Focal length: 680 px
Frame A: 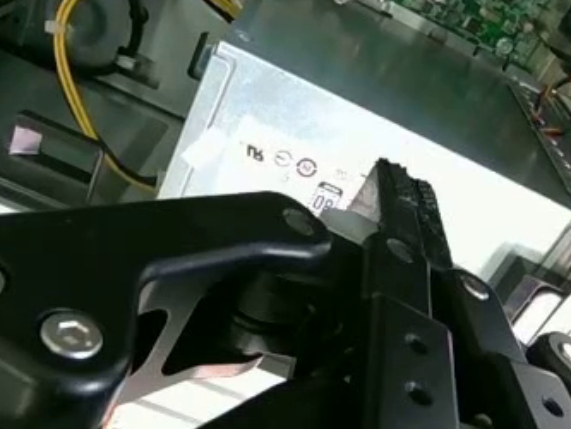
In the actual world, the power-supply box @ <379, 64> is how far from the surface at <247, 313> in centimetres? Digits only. 17.3
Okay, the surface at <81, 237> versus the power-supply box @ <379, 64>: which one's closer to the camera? surface at <81, 237>
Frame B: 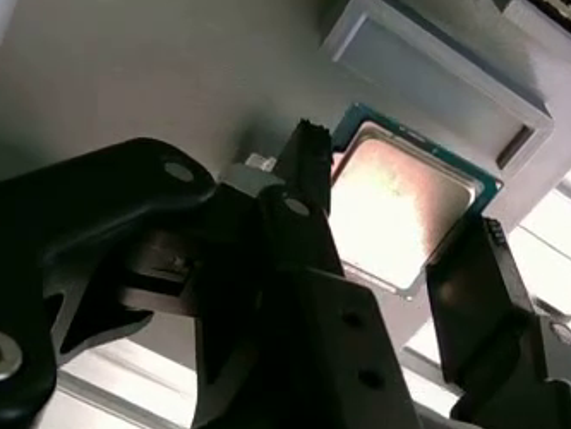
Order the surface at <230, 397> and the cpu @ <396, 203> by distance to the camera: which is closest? surface at <230, 397>
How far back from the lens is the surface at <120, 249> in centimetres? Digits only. 10.3
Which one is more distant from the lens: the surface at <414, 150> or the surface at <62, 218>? surface at <414, 150>
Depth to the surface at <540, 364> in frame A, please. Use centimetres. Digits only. 11.0
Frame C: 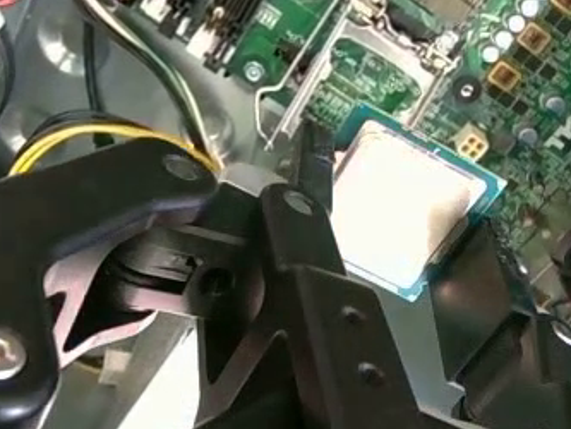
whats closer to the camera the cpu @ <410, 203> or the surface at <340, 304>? surface at <340, 304>
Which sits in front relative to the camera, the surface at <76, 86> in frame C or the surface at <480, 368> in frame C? surface at <480, 368> in frame C
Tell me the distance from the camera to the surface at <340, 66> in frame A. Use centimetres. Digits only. 23.7
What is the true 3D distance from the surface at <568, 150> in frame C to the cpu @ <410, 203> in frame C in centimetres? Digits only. 17.1
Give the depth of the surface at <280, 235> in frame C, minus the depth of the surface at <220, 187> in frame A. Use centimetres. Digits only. -12.8
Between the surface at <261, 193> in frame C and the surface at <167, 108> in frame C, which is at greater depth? surface at <167, 108> in frame C
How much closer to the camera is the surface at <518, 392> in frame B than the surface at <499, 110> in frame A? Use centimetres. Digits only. 17.7
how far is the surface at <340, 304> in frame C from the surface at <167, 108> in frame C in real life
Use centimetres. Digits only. 23.5
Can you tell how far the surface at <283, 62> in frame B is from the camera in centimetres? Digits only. 17.2
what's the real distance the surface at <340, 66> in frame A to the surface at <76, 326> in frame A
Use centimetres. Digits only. 17.8
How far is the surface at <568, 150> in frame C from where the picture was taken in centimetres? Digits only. 28.7
